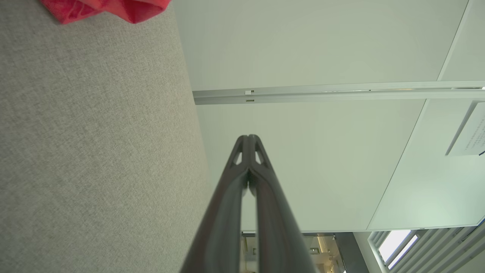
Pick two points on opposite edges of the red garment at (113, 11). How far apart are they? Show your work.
Physical size ~ 7.5 cm
Edge pixels: (50, 11), (161, 11)
Size in pixels = 161 - 50 = 111 px
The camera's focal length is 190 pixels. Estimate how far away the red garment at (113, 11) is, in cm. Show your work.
Depth = focal length * physical size / size in pixels = 190 * 7.5 / 111 = 12.8 cm
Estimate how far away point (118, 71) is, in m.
0.189
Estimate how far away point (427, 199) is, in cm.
103.9
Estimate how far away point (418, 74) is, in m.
0.674
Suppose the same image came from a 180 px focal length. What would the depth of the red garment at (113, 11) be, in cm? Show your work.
Depth = focal length * physical size / size in pixels = 180 * 7.5 / 111 = 12.2 cm
